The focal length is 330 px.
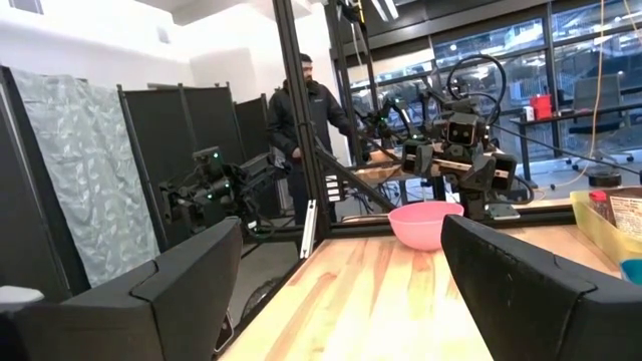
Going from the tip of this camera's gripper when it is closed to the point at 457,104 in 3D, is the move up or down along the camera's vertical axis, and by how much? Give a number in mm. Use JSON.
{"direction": "up", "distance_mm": 155}

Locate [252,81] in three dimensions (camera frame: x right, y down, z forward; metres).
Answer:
(-0.770, -1.112, 3.751)

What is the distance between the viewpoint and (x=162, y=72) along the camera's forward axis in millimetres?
3606

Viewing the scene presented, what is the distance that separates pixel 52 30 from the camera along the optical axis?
2710mm

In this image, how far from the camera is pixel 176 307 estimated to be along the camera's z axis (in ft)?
0.221

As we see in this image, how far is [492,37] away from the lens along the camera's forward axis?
3.868m

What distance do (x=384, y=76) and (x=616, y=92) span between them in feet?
8.316

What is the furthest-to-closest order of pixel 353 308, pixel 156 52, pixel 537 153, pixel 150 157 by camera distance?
pixel 537 153, pixel 156 52, pixel 150 157, pixel 353 308

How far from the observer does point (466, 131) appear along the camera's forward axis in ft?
1.820

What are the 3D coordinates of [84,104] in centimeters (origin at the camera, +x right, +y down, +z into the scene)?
(-163.6, -51.6, 226.3)

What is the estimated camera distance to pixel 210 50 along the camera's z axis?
383.1 centimetres

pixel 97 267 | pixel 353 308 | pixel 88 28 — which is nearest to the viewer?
pixel 353 308

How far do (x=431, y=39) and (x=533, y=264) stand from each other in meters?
4.563

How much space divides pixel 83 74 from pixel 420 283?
11.264 ft

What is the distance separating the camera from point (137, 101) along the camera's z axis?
258.8 cm

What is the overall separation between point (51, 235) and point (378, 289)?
2.302 m

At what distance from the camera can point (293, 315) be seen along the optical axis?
0.509 metres

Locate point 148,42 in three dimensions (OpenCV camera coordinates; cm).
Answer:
(-183.4, -146.5, 349.7)

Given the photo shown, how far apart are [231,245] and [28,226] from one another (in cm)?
249.4

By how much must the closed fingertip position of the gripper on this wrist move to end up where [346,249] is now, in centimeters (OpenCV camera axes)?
(5.1, 14.1, 63.5)

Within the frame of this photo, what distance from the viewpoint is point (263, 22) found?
3929 millimetres

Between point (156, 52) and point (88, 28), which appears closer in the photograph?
point (88, 28)

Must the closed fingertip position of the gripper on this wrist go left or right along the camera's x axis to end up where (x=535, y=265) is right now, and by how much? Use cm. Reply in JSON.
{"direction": "right", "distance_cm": 3.8}

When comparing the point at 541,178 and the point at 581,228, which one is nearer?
the point at 581,228

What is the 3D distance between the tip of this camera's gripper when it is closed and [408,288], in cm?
46.3

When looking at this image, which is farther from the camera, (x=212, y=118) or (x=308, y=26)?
(x=308, y=26)

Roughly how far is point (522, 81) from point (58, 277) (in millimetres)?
4743
